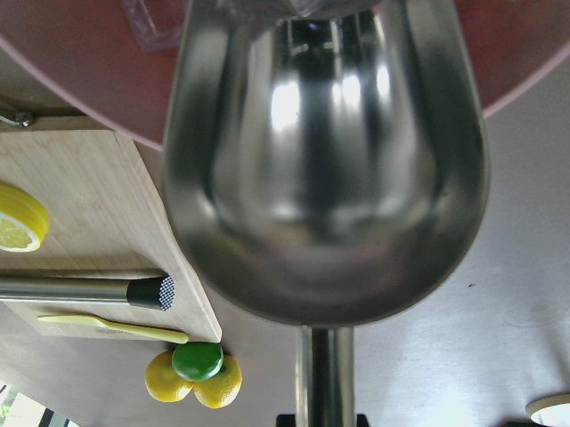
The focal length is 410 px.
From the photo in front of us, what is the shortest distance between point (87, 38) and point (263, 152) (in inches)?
3.22

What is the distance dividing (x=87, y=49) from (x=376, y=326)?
0.416m

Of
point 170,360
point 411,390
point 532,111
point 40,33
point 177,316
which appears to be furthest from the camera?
point 411,390

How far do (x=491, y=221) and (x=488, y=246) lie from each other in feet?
0.115

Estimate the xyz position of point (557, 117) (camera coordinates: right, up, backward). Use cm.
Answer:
(16.4, 5.7, -24.9)

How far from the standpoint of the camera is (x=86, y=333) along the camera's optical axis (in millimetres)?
515

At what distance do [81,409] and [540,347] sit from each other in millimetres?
885

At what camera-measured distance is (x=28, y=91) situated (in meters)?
0.263

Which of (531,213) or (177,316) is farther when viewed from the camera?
(177,316)

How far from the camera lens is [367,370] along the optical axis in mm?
583

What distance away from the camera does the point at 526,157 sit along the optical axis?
0.273 metres

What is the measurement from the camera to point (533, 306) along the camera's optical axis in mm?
417

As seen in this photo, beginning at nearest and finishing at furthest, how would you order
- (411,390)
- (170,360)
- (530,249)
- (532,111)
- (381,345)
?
1. (532,111)
2. (530,249)
3. (381,345)
4. (170,360)
5. (411,390)

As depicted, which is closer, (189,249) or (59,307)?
(189,249)

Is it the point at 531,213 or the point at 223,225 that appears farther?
the point at 531,213

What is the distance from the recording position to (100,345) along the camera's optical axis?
0.589 m

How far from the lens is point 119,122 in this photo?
156 mm

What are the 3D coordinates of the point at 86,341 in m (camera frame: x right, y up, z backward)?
(-0.282, -0.183, -0.581)

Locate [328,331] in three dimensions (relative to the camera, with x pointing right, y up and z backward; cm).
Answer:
(1.3, -3.6, -12.6)

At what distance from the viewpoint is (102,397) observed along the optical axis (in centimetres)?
79.8

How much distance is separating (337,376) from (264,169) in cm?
7.1

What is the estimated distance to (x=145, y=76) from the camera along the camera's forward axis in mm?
169

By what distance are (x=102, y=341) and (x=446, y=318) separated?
45.5cm
